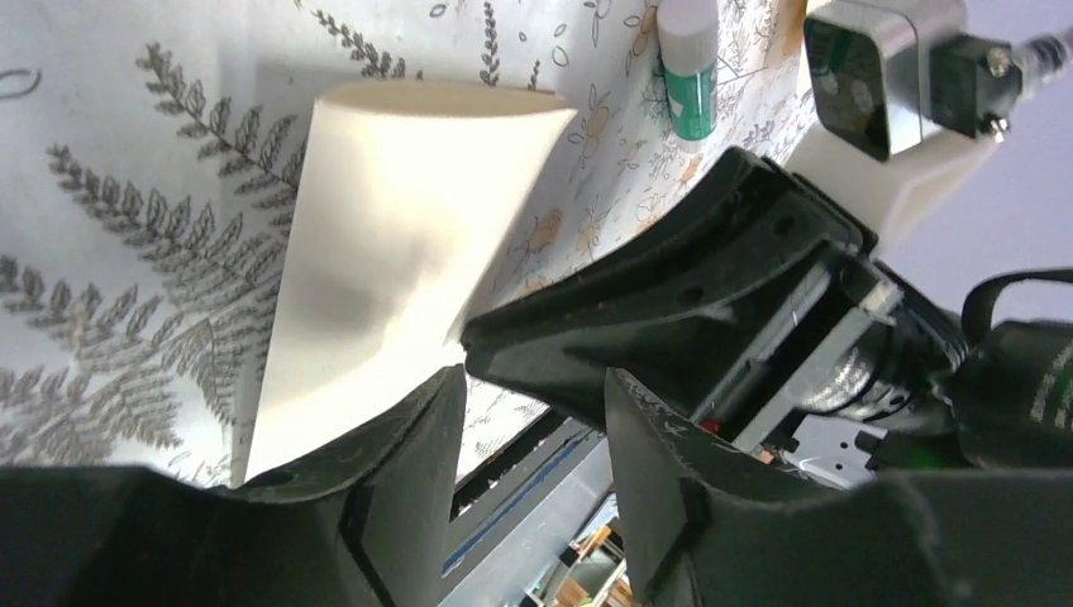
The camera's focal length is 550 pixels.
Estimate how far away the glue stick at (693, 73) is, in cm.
19.4
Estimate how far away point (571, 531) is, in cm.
78.8
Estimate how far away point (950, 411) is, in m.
0.206
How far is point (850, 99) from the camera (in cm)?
16.5
